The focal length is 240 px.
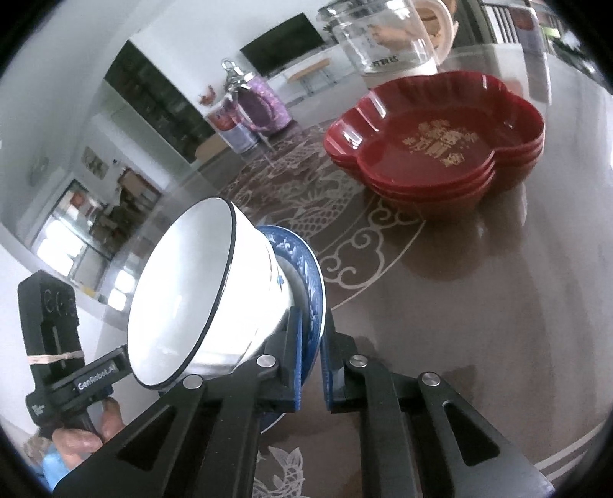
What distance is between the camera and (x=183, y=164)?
11.424 ft

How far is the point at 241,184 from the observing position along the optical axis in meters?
0.37

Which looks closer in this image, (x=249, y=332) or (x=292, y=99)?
(x=249, y=332)

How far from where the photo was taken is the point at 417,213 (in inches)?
5.39

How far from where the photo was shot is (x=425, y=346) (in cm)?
11.3

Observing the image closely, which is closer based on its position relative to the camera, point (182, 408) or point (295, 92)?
point (182, 408)

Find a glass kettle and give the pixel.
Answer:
[387,34]

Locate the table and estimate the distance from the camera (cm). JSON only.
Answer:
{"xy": [498, 306], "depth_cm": 9.8}

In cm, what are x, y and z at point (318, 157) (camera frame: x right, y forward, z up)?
(2.1, 28.4, 12.3)

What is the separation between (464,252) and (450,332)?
53 millimetres

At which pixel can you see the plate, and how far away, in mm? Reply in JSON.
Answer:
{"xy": [312, 276], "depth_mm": 125}

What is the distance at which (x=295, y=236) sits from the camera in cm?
14.8

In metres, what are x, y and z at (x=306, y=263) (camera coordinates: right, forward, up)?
(0.002, 0.132, -0.006)

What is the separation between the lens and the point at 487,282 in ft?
0.36

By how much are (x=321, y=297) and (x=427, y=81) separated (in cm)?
23.7

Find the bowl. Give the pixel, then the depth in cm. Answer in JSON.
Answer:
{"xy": [191, 290], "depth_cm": 15.1}

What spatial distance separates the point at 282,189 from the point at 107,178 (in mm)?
4924

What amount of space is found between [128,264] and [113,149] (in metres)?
4.23

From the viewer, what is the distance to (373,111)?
0.20m

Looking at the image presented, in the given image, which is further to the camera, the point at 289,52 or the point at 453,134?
the point at 289,52

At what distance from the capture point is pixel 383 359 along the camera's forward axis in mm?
122
